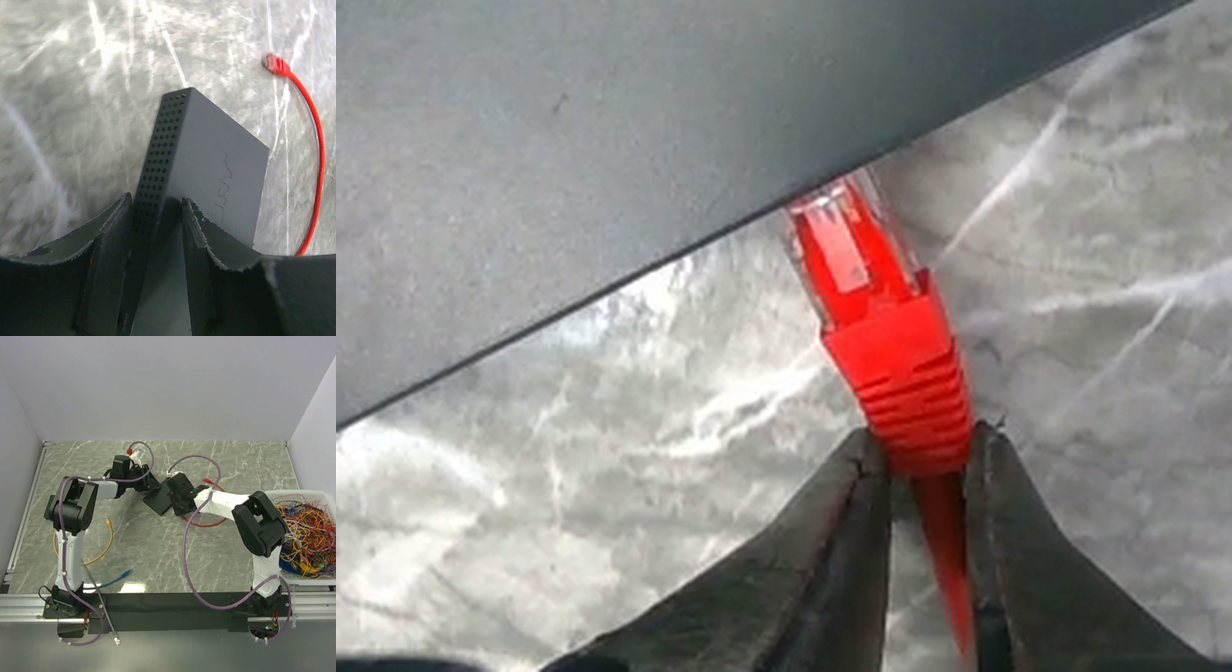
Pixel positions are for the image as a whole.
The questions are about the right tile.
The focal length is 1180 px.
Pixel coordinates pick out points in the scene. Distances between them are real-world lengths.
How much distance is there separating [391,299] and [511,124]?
0.023 meters

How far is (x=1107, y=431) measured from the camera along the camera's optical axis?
14.7 centimetres

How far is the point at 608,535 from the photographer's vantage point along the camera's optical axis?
0.161 metres

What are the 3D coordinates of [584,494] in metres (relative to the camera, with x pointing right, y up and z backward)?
(-0.025, -0.021, -0.159)

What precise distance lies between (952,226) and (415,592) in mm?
88

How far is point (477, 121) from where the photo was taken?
0.398ft

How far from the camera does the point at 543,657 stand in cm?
16.8

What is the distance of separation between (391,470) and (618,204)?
2.38 inches

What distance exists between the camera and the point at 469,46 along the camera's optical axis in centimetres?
11.9

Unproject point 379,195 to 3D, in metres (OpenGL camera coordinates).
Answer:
(-0.040, 0.014, -0.125)

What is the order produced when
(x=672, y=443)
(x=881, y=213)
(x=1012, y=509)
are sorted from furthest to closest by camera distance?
(x=672, y=443)
(x=881, y=213)
(x=1012, y=509)

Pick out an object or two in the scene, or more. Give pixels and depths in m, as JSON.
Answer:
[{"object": "plug", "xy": [890, 336], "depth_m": 0.135}]

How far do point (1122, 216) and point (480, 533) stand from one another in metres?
0.093

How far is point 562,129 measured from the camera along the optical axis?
120 millimetres

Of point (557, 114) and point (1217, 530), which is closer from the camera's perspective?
point (557, 114)

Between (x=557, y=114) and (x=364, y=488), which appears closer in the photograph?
(x=557, y=114)

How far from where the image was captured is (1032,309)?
143mm

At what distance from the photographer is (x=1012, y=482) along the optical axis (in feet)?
0.396
